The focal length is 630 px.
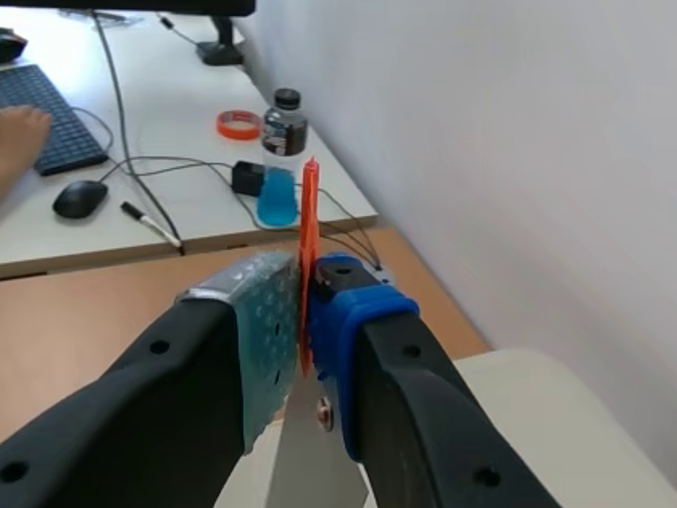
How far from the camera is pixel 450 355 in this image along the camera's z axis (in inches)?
34.55

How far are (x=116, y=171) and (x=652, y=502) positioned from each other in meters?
0.95

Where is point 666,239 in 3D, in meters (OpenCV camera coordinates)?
(0.325, -0.014, 0.609)

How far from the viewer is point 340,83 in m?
1.22

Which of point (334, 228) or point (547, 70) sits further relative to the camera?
point (334, 228)

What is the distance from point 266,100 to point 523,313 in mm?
890

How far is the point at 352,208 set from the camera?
111.8 cm

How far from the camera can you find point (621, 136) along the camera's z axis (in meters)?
0.64

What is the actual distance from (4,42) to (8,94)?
18.4 centimetres

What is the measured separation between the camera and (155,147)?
3.895ft

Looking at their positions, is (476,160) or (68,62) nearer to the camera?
(476,160)

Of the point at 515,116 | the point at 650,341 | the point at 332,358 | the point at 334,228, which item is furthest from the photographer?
the point at 334,228

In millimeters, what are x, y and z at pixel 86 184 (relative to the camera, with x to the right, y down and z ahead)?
(-404, -111, 1028)

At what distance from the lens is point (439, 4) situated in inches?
35.20

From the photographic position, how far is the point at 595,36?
651 millimetres

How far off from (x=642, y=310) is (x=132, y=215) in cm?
75.0

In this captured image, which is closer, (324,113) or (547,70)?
(547,70)

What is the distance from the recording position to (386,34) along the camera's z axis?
1.04 metres

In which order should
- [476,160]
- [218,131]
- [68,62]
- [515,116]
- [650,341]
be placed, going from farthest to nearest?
[68,62] → [218,131] → [476,160] → [515,116] → [650,341]

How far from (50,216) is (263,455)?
2.246ft

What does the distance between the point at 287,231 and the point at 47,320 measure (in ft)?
1.27

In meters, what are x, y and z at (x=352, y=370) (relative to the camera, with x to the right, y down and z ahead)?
(0.002, 0.019, 0.105)

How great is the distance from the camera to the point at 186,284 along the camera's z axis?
926 millimetres
